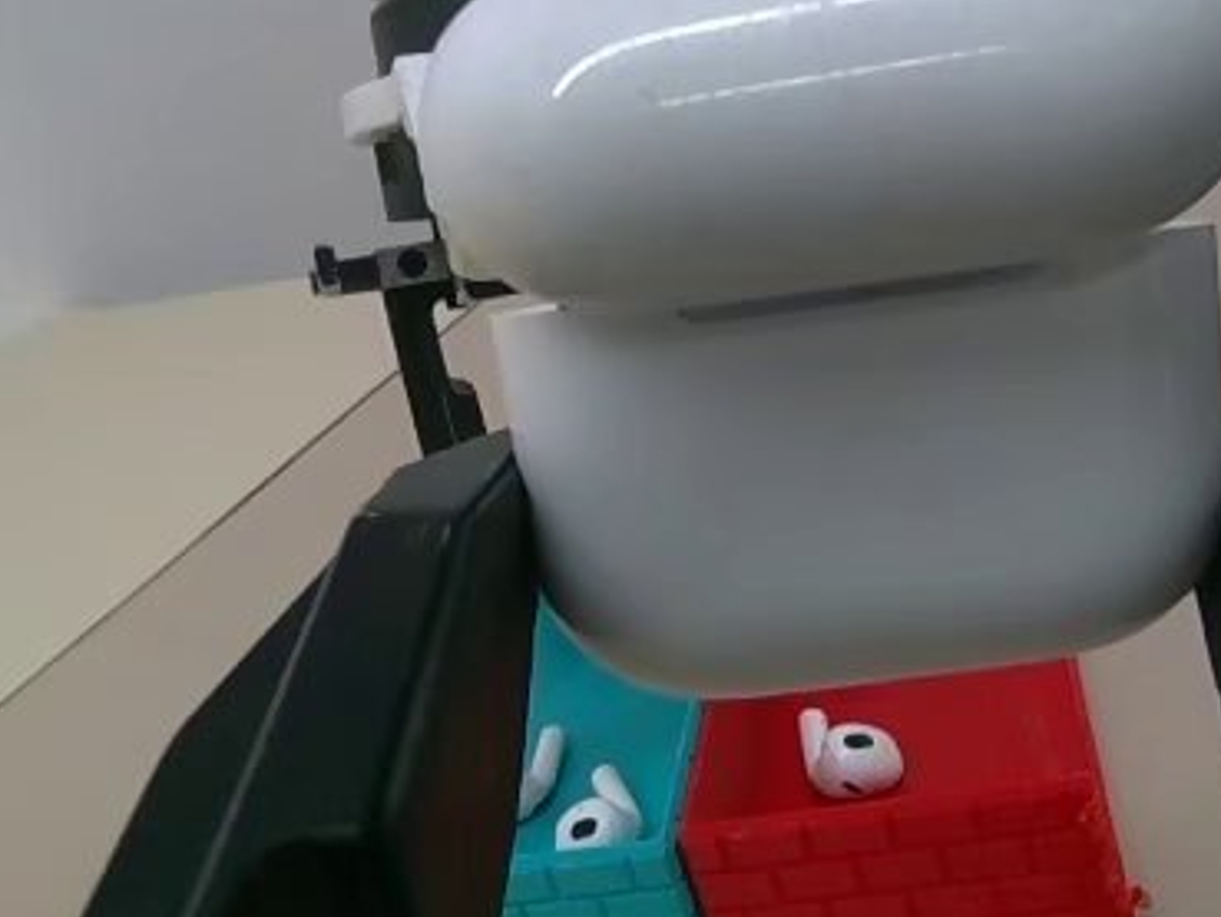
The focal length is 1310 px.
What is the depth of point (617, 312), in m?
0.08
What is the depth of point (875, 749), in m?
0.26
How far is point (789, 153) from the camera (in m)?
0.07
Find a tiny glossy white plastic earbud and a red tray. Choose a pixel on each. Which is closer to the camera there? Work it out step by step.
Tiny glossy white plastic earbud: pixel (547, 779), depth: about 28.1 cm
Red tray: pixel (987, 859), depth: about 21.2 cm
Compare the depths: 21.2 < 28.1
Closer to the camera: red tray
